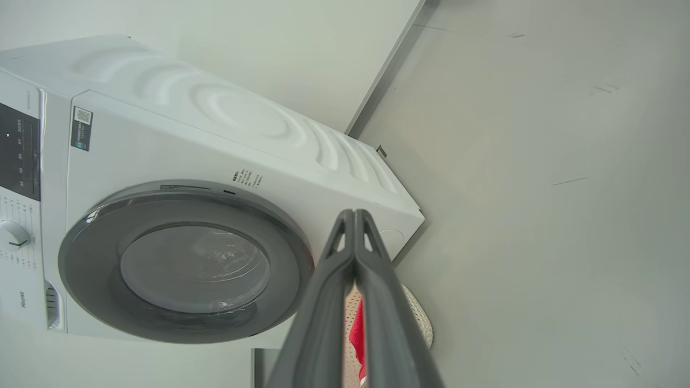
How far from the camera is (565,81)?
1.452 ft
